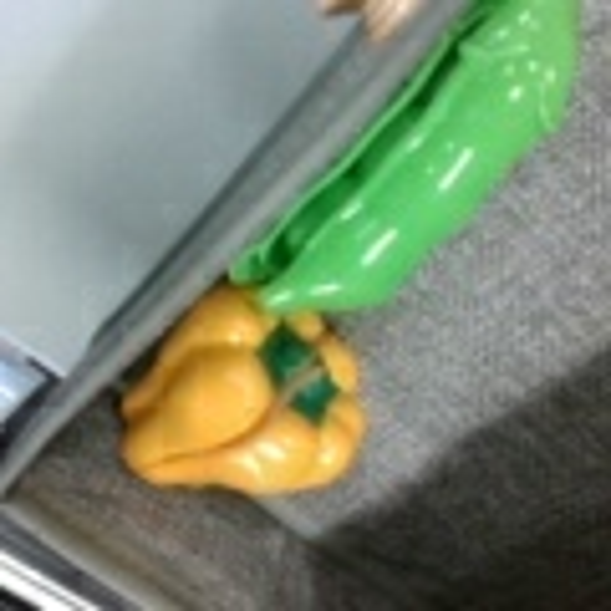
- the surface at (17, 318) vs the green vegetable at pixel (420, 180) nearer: The green vegetable at pixel (420, 180)
